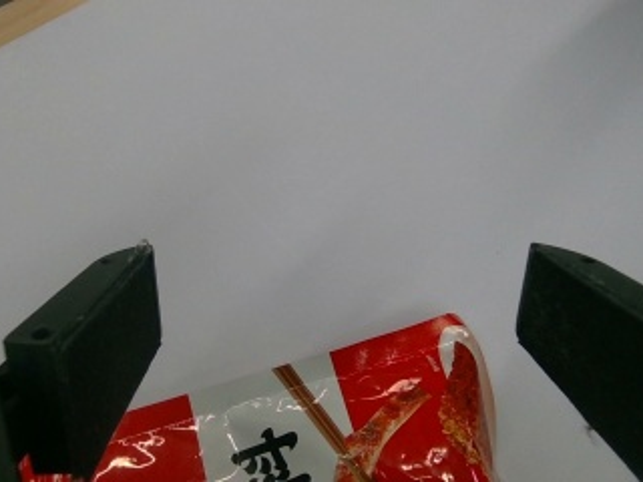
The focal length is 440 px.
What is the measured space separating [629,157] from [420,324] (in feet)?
0.529

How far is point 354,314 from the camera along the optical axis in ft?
0.644

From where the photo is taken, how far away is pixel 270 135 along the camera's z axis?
249 millimetres

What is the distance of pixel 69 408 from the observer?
2.47 inches

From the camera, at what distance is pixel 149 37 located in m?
0.294

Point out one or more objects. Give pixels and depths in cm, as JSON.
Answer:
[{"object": "red pouch", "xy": [368, 412], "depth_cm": 15.8}]

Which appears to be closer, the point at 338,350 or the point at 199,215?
the point at 338,350

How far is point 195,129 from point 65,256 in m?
0.100

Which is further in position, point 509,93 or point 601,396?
point 509,93

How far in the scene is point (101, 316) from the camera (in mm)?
70

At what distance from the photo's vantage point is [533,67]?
278 millimetres

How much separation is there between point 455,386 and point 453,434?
1.7 cm

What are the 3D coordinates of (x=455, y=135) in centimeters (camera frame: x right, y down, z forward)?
(7.4, -5.9, 25.0)

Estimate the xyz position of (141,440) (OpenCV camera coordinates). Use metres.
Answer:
(-0.068, 0.076, 0.160)

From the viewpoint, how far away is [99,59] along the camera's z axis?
28.2 cm

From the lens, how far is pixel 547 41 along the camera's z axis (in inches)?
11.46

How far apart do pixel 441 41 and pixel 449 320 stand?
201 millimetres

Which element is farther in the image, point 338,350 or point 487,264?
point 487,264
